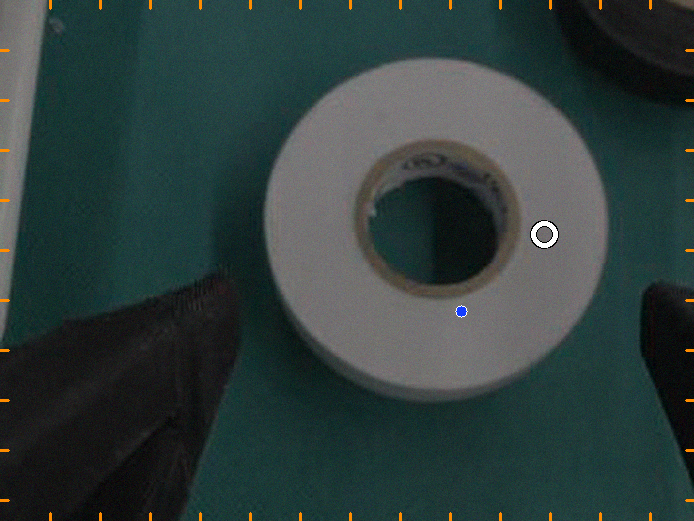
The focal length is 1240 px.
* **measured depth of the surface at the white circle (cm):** 27
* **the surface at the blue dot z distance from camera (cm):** 26
